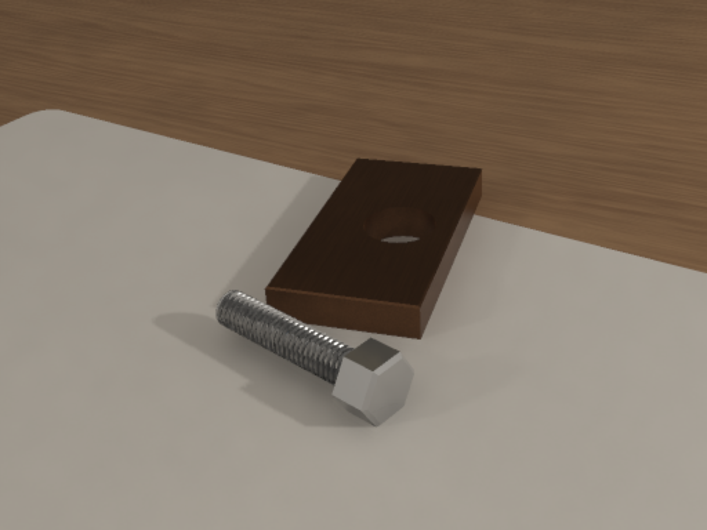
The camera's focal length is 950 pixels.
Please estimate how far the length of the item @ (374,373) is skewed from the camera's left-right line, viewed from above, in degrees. 42°
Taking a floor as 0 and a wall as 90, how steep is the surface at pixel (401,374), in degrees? 90°
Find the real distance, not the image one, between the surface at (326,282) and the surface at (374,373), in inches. 1.9 in
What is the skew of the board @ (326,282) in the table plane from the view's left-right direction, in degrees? 72°
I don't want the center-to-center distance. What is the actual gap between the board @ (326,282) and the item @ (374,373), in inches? 0.2 in
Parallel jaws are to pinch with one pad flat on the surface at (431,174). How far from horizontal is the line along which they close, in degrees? 90°
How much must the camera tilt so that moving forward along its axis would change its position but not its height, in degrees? 31°
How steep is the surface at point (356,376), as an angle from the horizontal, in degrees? 60°
